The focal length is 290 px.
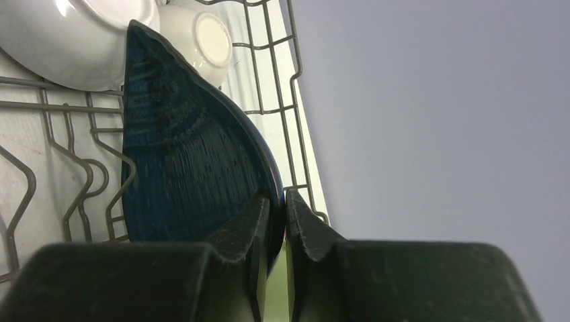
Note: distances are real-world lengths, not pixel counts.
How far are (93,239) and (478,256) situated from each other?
24.4 cm

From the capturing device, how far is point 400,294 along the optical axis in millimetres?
30

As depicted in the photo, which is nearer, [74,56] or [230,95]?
[74,56]

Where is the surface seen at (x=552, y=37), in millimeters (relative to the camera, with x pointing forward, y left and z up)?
(385, -360, 164)

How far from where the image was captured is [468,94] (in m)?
0.44

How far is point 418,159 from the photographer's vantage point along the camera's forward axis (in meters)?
0.50

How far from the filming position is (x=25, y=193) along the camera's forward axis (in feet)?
0.59

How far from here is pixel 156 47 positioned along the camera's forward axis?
17.4cm

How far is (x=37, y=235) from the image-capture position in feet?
0.60

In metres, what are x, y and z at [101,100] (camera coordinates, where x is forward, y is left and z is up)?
(0.231, 0.144, 0.048)

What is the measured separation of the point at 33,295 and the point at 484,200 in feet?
1.84

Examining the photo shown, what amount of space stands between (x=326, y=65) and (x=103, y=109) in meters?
0.41

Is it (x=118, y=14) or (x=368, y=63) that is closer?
(x=118, y=14)

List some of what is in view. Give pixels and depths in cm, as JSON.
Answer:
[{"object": "dark blue dish", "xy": [189, 161], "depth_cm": 17.9}]

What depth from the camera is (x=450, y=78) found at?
450 millimetres

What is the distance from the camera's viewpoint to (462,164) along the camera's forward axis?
468mm

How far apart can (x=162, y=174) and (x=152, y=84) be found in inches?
2.29

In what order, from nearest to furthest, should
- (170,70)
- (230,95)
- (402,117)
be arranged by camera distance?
(170,70) < (230,95) < (402,117)
